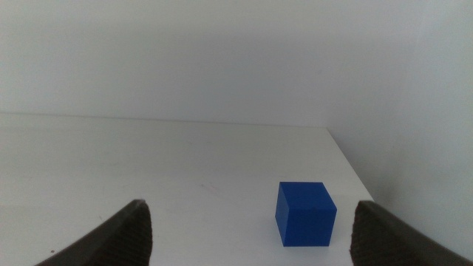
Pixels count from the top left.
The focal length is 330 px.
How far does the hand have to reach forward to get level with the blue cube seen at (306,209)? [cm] 18.6 cm
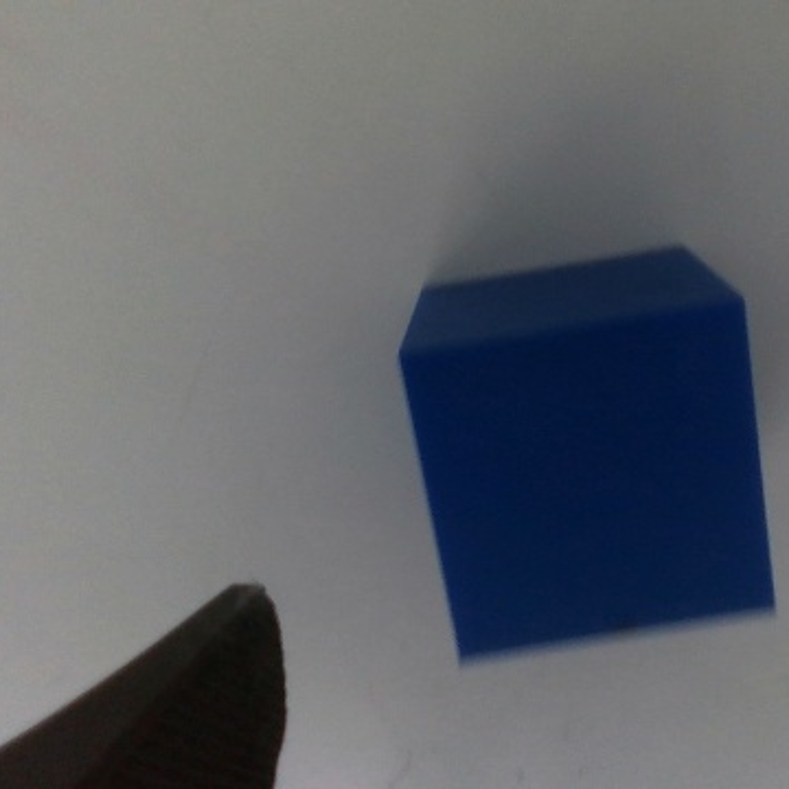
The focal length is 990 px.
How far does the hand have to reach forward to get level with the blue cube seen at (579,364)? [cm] 2.6 cm
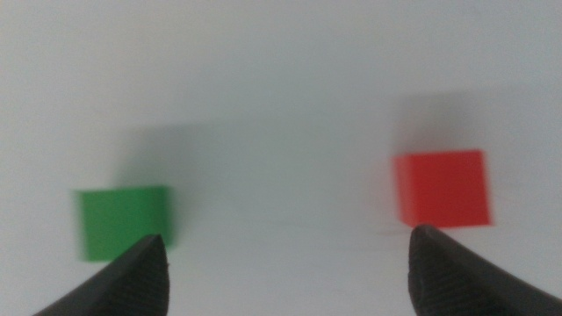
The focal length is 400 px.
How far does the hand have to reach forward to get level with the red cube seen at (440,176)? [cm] 11.8 cm
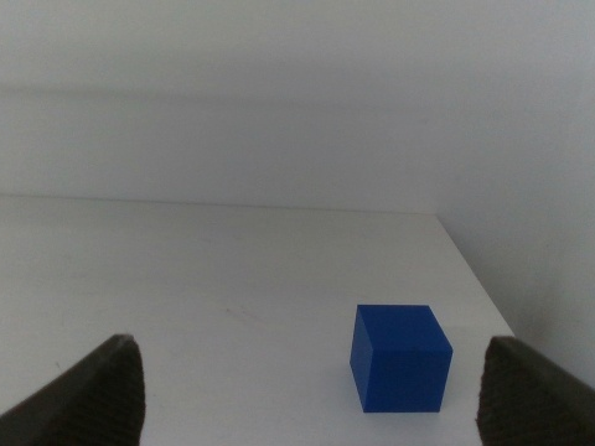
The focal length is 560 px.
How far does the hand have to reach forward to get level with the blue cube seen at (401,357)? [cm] 18.7 cm
